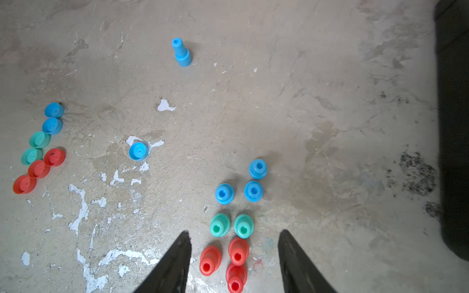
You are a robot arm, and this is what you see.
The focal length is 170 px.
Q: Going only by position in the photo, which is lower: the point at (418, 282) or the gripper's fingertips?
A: the point at (418, 282)
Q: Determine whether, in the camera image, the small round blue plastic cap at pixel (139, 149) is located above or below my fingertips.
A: above
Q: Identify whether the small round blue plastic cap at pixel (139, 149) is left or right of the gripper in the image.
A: left
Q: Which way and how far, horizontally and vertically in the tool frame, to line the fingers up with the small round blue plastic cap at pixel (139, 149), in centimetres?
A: 14.9 to the left, 3.1 down
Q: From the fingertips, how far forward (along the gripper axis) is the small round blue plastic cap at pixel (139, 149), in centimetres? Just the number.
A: 16.4
